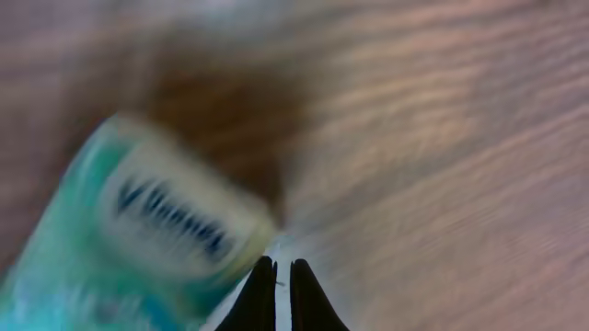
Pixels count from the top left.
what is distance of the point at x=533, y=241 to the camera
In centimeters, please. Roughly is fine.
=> About 15 cm.
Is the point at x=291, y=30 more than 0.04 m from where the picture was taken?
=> Yes.
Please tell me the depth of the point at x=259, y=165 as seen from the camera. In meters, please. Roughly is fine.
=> About 0.10 m.
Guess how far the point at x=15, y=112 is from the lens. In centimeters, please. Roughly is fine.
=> About 8 cm.
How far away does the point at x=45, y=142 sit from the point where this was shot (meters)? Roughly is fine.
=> About 0.08 m.
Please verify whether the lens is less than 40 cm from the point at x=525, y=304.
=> Yes.
